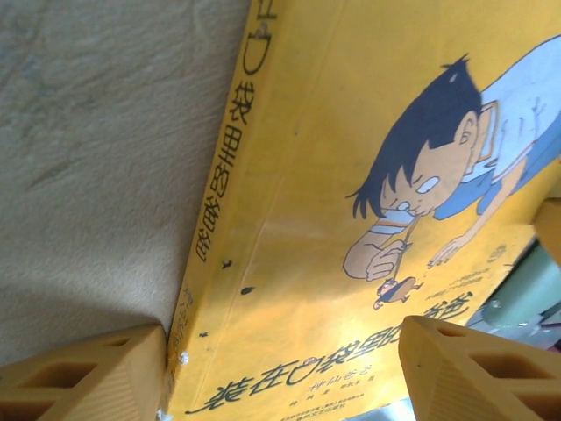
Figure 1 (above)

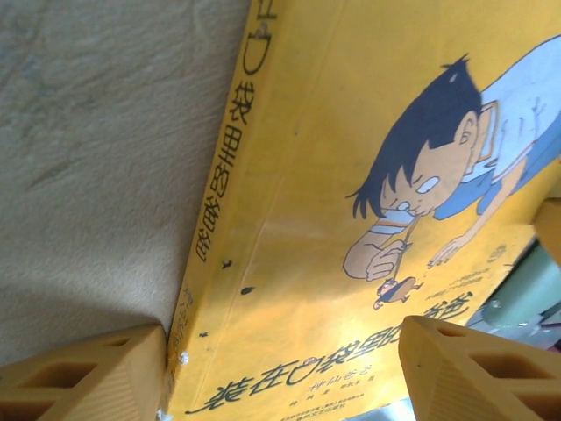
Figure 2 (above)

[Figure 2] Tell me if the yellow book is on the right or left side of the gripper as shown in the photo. right
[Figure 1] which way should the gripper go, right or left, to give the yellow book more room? left
